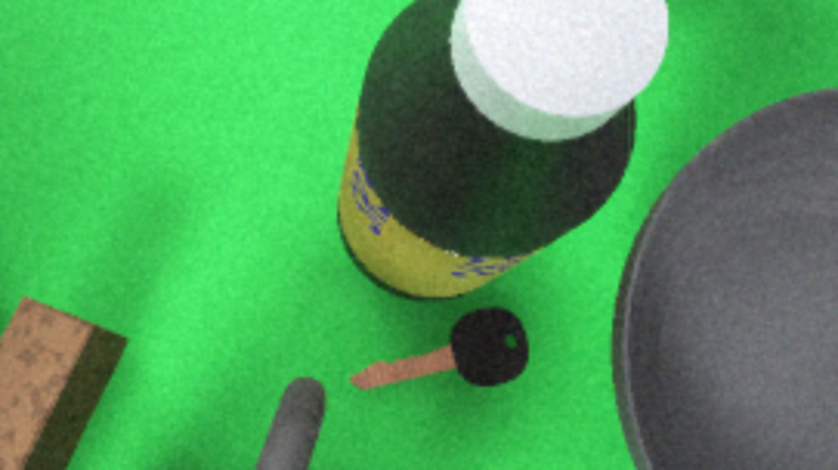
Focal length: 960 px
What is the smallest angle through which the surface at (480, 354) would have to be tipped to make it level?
roughly 0°
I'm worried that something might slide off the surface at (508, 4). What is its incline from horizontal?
roughly 0°
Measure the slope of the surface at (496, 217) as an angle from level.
roughly 65°
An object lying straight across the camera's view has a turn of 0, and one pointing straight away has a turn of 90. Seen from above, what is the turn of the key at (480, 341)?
roughly 13°
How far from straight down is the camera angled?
roughly 12°
